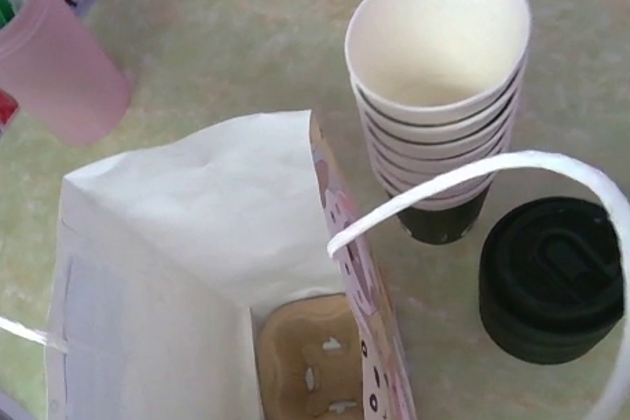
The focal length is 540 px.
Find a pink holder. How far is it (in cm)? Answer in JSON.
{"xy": [44, 58], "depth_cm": 49.4}
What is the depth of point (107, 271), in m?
0.243
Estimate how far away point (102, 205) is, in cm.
24.1
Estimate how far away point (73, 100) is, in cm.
54.3
